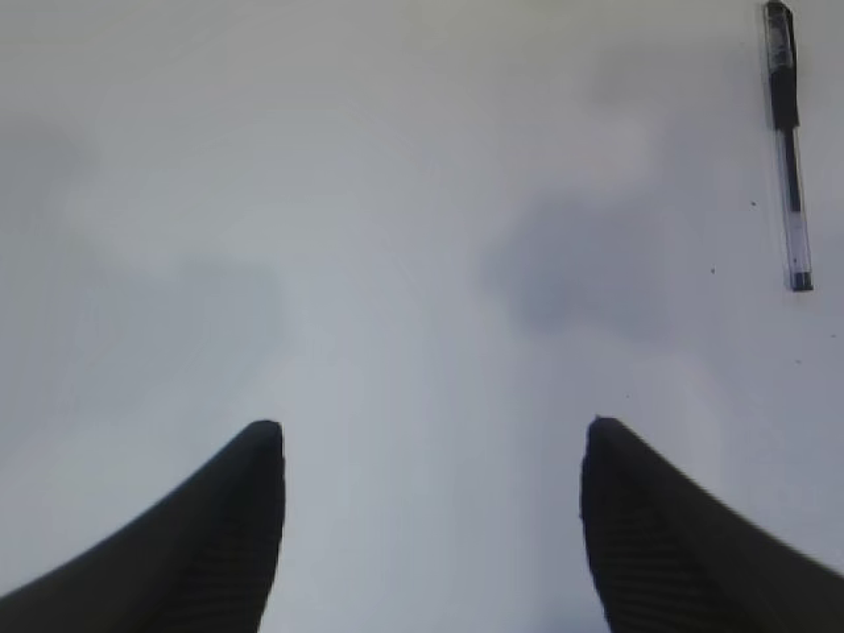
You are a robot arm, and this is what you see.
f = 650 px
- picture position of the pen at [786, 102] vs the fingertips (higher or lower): Higher
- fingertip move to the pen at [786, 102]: Right by 7.1in, up by 1.8in, forward by 9.6in
